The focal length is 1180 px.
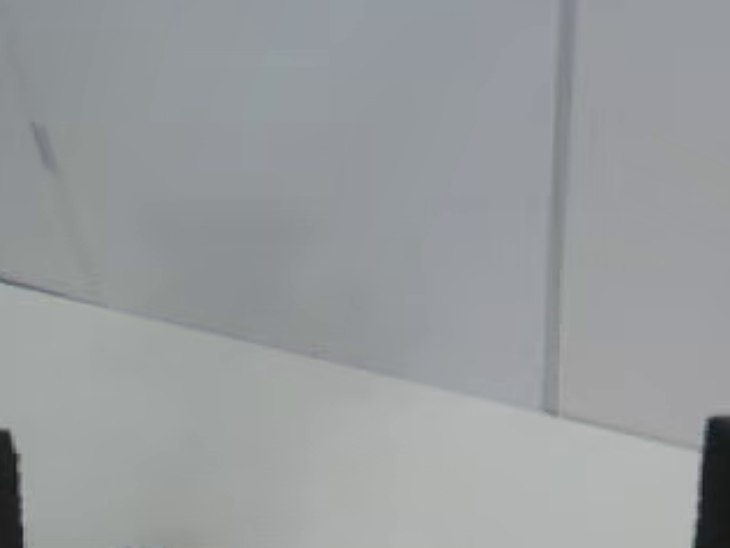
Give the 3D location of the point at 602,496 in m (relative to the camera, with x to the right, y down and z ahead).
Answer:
(0.165, 0.154, 0.840)

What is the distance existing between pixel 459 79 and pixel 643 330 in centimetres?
20.9

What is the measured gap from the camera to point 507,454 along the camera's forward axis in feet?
2.85

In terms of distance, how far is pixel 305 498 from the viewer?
32.70 inches

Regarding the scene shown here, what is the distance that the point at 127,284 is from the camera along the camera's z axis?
956 mm

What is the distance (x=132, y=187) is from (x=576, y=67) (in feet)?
1.22

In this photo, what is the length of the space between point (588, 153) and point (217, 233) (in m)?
0.30

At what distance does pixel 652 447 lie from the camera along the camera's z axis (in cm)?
87.5

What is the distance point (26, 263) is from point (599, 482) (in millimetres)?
500

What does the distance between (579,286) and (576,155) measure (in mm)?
106

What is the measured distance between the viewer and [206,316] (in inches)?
37.04

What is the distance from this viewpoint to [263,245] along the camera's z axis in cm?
85.5

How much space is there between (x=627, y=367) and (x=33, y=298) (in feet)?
1.66

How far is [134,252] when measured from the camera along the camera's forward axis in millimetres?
925

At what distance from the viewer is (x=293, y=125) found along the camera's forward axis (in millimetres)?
760

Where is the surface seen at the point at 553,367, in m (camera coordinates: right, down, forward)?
(0.130, 0.064, 0.819)

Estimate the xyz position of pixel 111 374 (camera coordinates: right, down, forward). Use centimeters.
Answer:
(-19.9, 7.8, 92.8)

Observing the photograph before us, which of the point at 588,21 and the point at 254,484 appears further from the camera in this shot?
the point at 254,484

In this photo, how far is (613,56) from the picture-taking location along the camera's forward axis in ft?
2.06

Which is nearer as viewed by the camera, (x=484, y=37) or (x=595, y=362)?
(x=484, y=37)

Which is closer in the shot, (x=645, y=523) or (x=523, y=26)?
(x=523, y=26)
